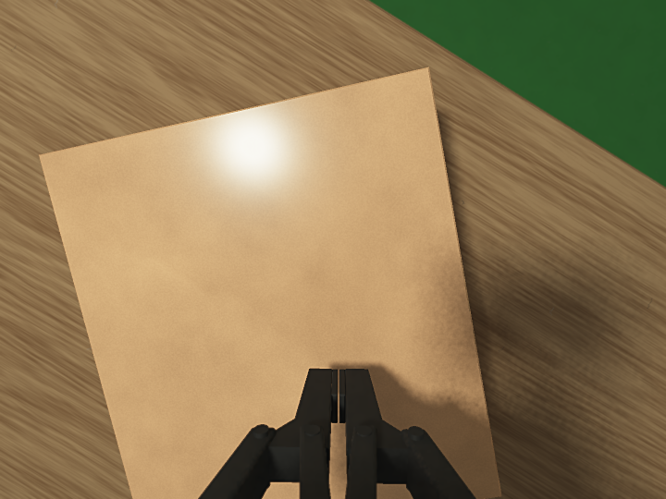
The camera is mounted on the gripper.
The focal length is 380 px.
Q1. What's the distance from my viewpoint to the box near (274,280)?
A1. Its depth is about 6.9 inches.

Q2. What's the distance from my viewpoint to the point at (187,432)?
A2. Its depth is about 7.3 inches.

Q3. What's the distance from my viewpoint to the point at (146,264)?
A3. Its depth is about 7.0 inches.

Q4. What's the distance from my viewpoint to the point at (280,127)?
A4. Its depth is about 6.6 inches.

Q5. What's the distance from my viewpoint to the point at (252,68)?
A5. Its depth is about 8.7 inches.

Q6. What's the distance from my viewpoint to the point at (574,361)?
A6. Its depth is about 9.1 inches.

